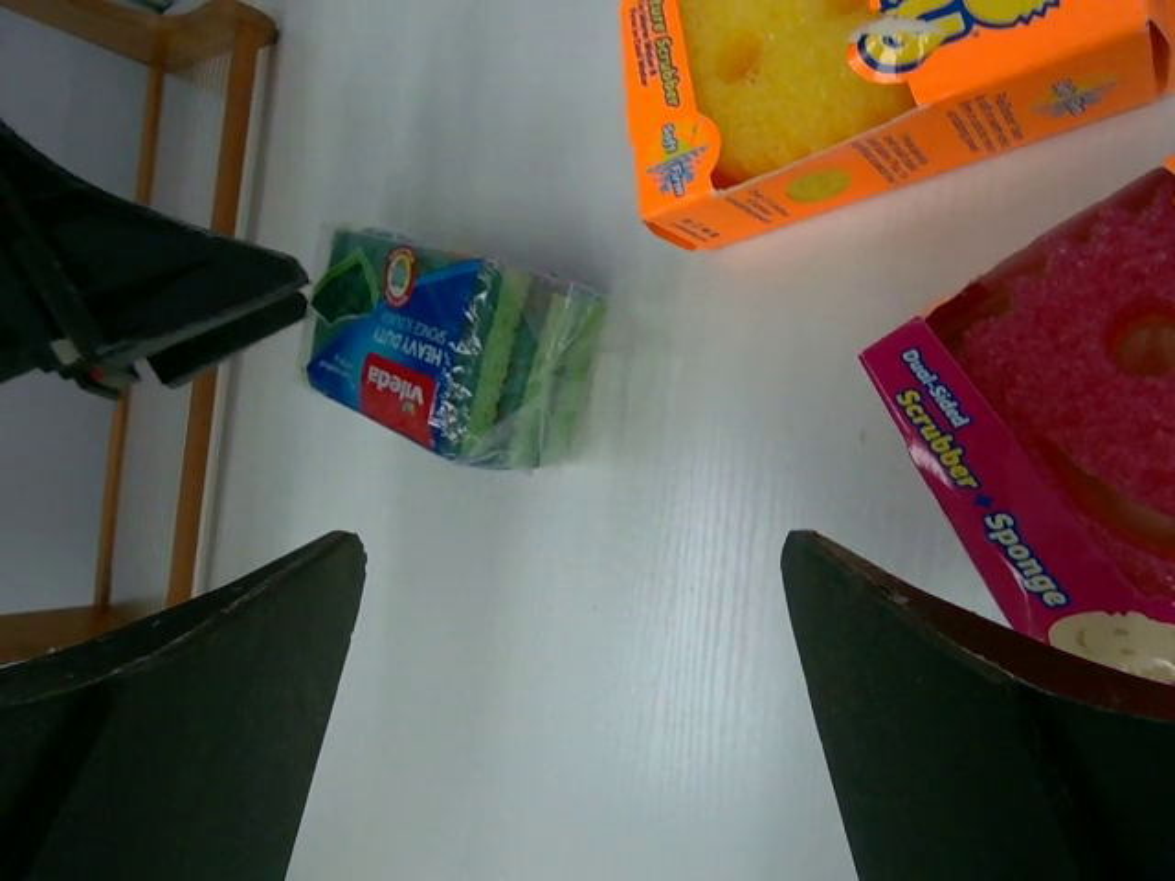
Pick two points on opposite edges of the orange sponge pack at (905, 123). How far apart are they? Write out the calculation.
Actual size ≈ 12.6 cm
Opposite edges: (630, 123), (1084, 123)
Apparent size = 1084 - 630 = 454 px
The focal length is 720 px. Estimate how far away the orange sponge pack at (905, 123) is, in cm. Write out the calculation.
Depth = focal length * actual size / apparent size = 720 * 12.6 / 454 = 20.0 cm
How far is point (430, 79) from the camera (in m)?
0.378
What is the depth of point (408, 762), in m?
0.367
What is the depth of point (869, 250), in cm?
22.5
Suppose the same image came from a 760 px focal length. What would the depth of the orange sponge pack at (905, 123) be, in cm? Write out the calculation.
Depth = focal length * actual size / apparent size = 760 * 12.6 / 454 = 21.1 cm
